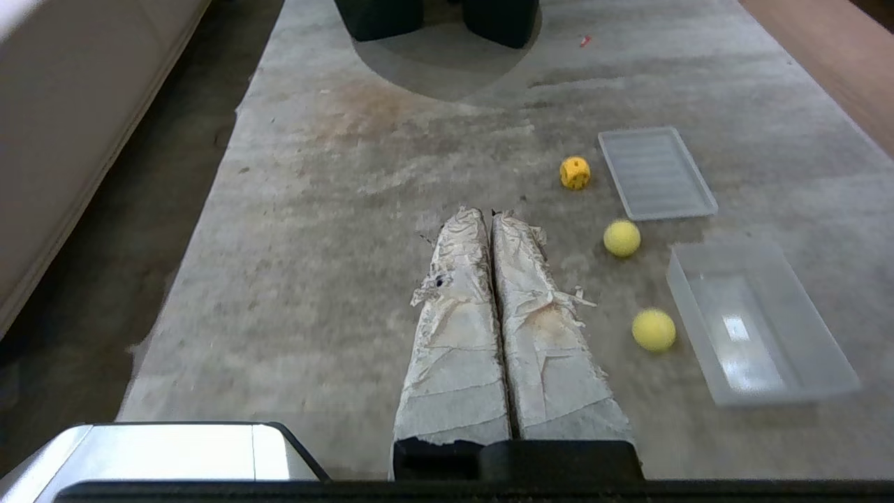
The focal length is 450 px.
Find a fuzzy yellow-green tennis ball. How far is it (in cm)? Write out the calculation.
Pixel: (653, 323)
Edge pixels: (632, 330), (675, 330)
Apparent size = 675 - 632 = 43 px
True size: about 6.5 cm
Distance from the camera = focal length * true size / apparent size = 450 * 6.5 / 43 = 68.0 cm
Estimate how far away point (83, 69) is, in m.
0.87
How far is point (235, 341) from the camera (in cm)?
82.6
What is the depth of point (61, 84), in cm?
81.9
